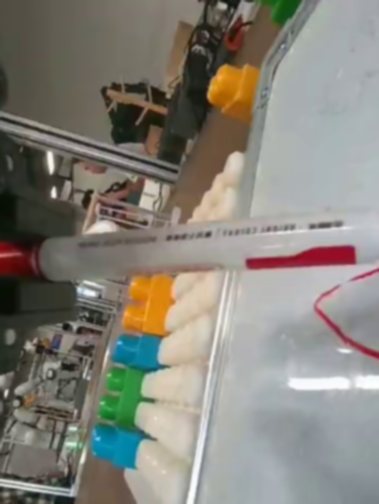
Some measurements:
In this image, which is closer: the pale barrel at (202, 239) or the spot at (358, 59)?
The pale barrel at (202, 239)
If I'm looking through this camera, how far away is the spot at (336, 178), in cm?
17.6cm
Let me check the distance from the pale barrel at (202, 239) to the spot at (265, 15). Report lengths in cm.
52.2cm
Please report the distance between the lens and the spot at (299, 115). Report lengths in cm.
23.7cm
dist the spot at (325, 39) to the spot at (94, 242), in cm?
18.7cm
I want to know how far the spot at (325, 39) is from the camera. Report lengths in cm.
23.1cm
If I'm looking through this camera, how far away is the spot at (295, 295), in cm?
17.9cm
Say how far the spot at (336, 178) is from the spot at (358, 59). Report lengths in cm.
5.6cm
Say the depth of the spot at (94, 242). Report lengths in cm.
11.8cm
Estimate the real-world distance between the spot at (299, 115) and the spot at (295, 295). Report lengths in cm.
11.1cm
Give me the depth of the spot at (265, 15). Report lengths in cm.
53.2cm
